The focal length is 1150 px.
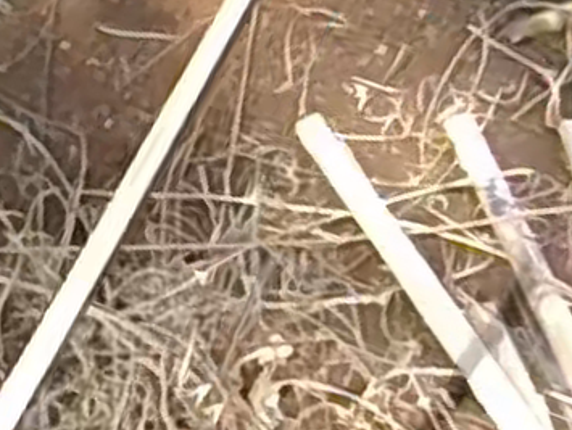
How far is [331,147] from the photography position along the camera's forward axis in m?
0.979

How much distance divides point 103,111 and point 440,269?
316 mm

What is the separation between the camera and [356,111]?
0.995m

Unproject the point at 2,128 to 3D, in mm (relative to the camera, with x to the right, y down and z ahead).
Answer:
(-244, -75, 978)

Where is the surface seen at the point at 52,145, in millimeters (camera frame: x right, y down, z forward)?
(-200, -59, 973)

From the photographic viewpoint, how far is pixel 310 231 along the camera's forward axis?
3.096 feet

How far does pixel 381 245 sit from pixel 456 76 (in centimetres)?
18.0

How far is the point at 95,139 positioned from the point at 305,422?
30.4 centimetres

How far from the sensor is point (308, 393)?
2.895 ft

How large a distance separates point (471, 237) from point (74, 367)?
337mm

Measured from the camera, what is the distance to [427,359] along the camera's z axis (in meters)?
0.906

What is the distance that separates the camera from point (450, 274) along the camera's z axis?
3.108ft

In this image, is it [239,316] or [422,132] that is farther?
[422,132]

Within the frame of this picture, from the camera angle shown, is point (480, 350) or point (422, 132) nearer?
point (480, 350)

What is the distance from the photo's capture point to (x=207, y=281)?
2.946 feet

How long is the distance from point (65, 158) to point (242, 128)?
15.3 cm

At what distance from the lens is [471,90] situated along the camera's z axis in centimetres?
101.3

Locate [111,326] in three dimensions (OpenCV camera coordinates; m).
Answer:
(-0.133, 0.085, 0.880)

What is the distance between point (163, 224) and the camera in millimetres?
929

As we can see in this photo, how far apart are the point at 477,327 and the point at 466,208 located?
0.104 m
